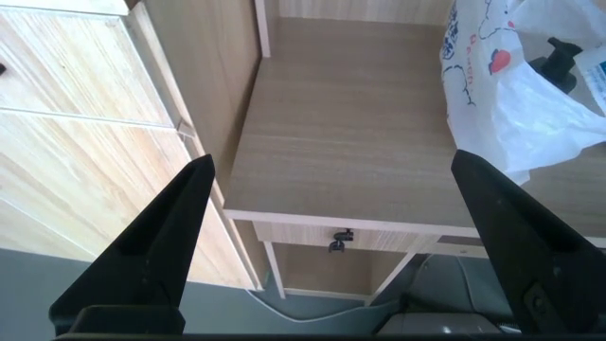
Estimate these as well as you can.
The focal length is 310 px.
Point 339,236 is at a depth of 43.6 cm.
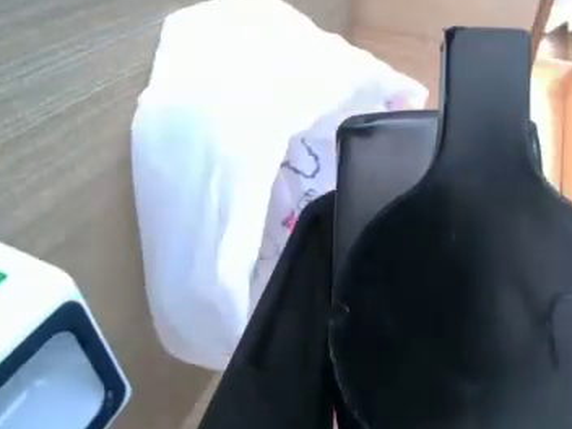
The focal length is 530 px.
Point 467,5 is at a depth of 68.0 cm.
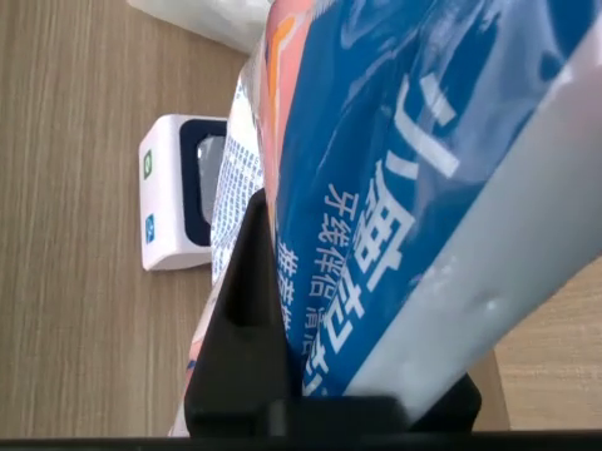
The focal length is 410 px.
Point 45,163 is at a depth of 24.7 cm.
